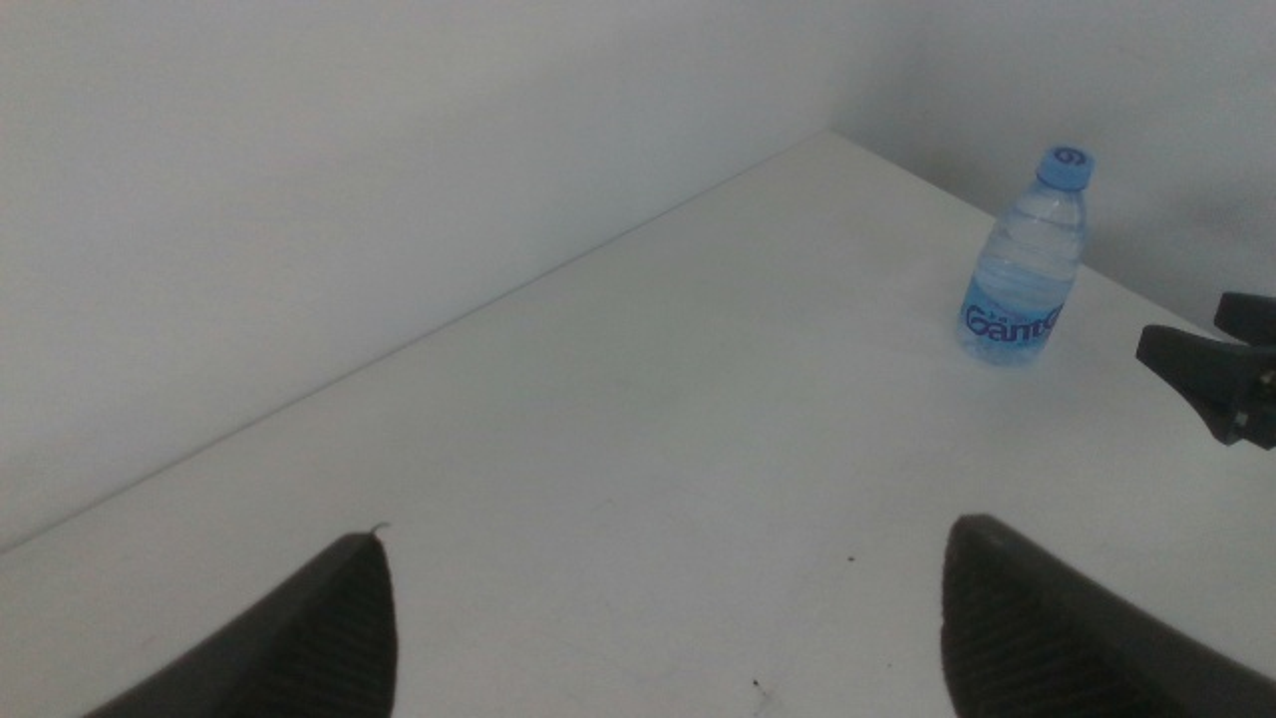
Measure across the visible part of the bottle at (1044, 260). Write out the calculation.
Actual size ≈ 5.9 cm
Opposite edges: (989, 237), (1075, 273)
Size in pixels = √((1075 - 989)² + (273 - 237)²) = 93 px
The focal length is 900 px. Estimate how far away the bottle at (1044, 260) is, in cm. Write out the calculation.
Depth = focal length · actual size / size in pixels = 900 · 5.9 / 93 = 57.1 cm
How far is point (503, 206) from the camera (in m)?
0.697
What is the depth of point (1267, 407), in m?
0.438
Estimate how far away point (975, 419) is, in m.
0.638
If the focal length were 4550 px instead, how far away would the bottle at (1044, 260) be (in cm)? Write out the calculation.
Depth = focal length · actual size / size in pixels = 4550 · 5.9 / 93 = 288.7 cm
